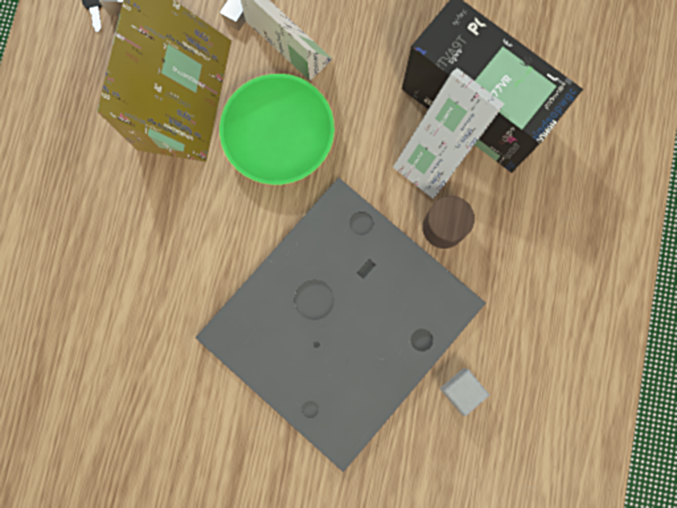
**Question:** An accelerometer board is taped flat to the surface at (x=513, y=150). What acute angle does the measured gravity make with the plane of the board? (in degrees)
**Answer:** 0

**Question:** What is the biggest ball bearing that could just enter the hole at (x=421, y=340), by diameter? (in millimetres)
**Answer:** 18

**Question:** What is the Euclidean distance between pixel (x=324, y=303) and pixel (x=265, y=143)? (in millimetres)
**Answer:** 145

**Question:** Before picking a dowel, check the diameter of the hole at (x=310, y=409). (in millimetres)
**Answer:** 14

